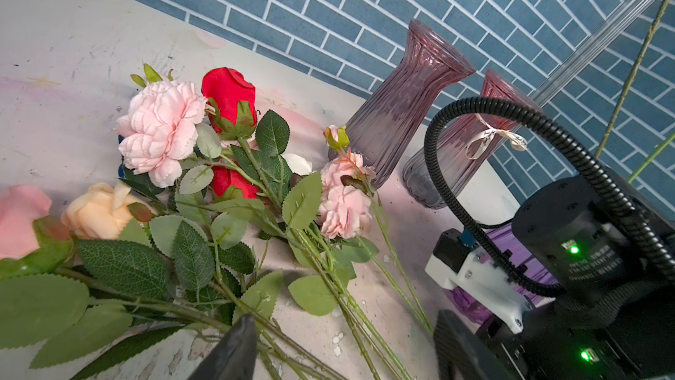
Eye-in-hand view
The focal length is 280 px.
My fingers vs the black motor housing located at (589, 257): how far apart, left to right? A rough figure will do.
Answer:
right by 14 cm
how far forward along the approach axis is the black motor housing located at (589, 257) relative to the finger tips
A rough figure will do.
Answer:
5 cm
